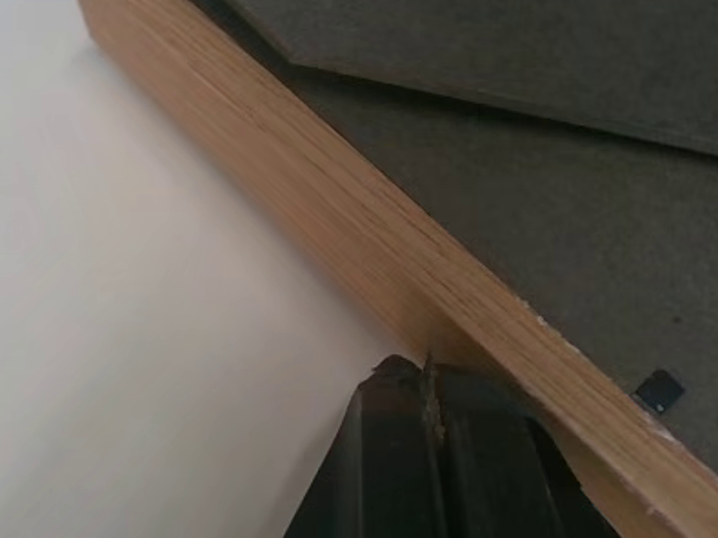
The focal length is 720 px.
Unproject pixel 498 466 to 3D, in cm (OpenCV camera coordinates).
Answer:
(1.3, 1.9, 6.6)

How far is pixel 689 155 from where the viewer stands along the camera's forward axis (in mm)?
108

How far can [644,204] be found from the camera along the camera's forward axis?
0.337ft

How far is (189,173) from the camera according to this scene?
0.133 m

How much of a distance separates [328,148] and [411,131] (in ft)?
0.053

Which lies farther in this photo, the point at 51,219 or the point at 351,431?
the point at 51,219

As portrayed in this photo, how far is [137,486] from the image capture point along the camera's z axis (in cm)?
10.4

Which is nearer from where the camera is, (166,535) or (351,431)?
(351,431)

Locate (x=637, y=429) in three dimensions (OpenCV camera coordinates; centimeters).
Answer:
(3.2, 1.9, 8.1)

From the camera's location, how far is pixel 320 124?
0.101 m

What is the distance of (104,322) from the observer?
118 mm

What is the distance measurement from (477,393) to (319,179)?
0.036 m

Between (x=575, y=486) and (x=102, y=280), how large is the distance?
0.086 m

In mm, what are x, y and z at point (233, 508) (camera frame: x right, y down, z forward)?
(-18, 35, 103)

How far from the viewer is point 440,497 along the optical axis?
6.3 cm

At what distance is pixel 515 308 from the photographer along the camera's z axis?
3.48 inches

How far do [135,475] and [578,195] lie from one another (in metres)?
0.077

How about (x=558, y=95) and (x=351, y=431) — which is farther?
(x=558, y=95)

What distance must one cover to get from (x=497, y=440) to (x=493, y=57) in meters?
0.064

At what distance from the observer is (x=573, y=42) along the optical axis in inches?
4.50

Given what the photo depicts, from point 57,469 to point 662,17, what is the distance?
4.70 inches
